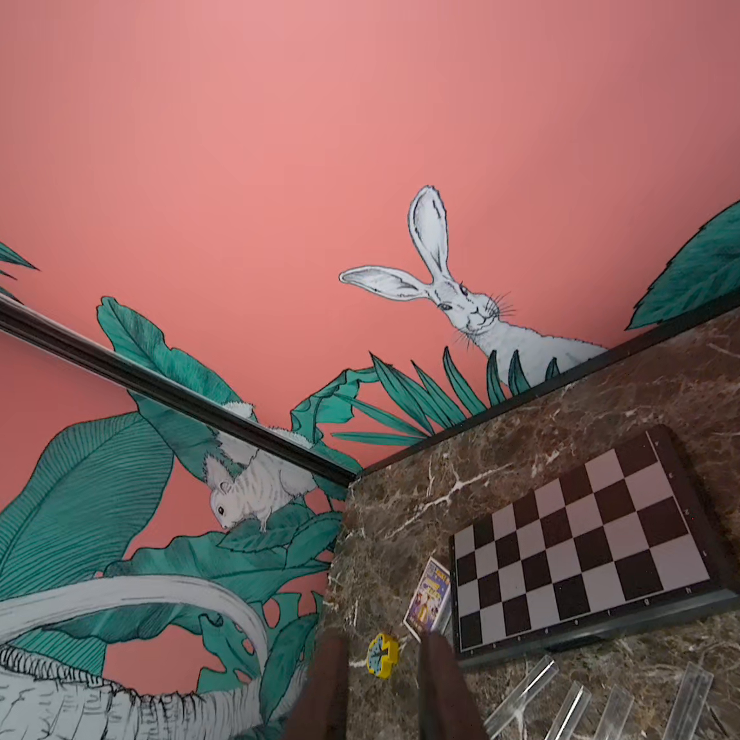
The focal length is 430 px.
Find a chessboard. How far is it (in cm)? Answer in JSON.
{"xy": [595, 560], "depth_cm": 38.7}
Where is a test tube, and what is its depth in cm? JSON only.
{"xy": [577, 700], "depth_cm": 37.6}
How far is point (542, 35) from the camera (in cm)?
32.1
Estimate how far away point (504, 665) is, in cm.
45.0
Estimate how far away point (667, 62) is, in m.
0.317
